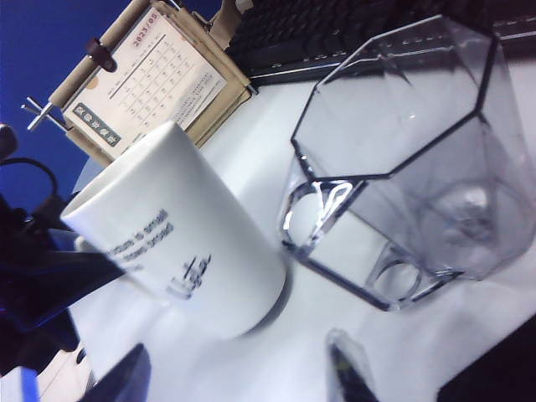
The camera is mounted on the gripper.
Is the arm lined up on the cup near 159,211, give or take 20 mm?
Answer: nope
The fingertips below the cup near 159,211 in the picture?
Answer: yep
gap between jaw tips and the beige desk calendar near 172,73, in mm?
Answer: 404 mm
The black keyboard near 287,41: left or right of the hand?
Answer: right
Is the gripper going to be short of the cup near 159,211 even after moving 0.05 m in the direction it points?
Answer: yep
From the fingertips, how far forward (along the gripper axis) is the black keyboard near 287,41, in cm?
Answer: 35.0 cm
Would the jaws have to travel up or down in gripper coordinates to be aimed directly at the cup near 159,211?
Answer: down
